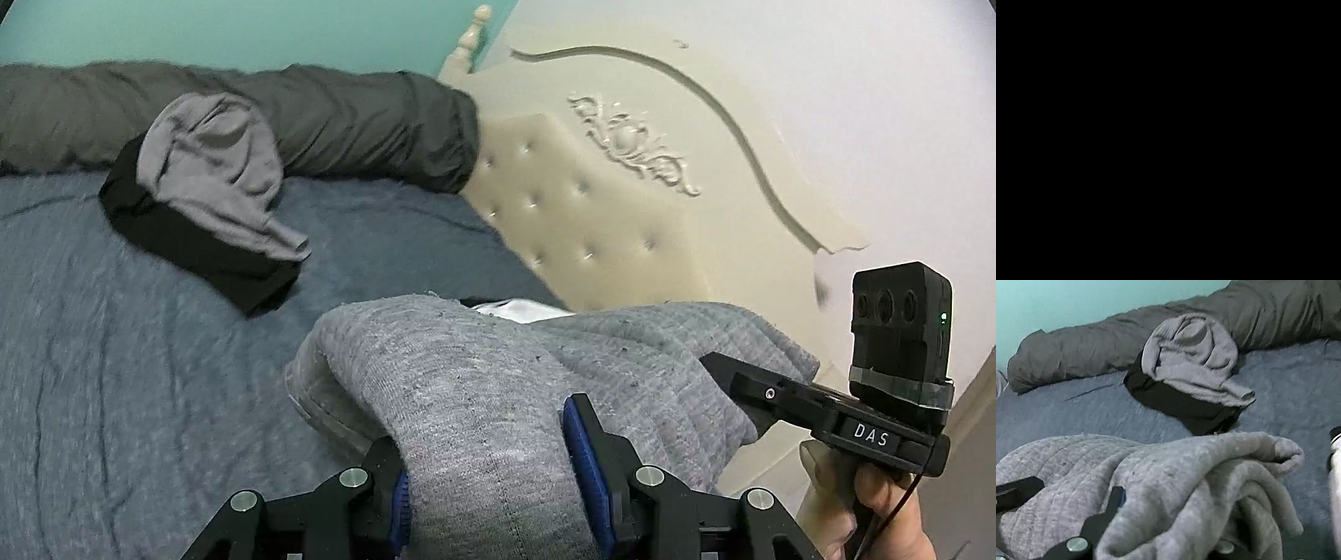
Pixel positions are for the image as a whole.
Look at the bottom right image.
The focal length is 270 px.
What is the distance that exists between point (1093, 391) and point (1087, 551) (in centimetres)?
102.4

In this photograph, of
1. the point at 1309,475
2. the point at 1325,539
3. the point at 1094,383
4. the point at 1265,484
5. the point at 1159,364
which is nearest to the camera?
the point at 1265,484

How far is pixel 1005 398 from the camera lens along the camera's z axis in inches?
52.48

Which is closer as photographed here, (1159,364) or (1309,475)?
(1309,475)

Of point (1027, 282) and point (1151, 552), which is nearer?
point (1151, 552)

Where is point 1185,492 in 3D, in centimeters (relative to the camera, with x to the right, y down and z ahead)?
(0.6, 2.5, 8.9)

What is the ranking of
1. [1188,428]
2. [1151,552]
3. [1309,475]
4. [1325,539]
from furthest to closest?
[1188,428] → [1309,475] → [1325,539] → [1151,552]

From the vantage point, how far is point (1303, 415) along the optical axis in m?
0.610

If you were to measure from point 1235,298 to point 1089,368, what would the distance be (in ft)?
2.270

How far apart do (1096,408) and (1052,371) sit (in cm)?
42.2

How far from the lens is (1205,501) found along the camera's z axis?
0.281 ft

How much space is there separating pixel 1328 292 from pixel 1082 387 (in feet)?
3.428

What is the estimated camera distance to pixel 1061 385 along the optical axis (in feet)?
3.888

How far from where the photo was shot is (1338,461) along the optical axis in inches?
15.26

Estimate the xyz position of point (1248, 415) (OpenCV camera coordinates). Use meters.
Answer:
(0.214, -0.014, 0.682)

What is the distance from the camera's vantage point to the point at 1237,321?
886 millimetres

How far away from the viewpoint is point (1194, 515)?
79 mm

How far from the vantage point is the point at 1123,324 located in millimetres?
1126

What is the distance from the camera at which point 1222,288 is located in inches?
42.83

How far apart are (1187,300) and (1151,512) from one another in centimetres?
113.9

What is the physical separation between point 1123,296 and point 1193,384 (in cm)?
71.1

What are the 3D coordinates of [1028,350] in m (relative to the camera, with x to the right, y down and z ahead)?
(-0.719, -0.365, 1.198)

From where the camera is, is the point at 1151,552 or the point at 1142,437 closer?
the point at 1151,552
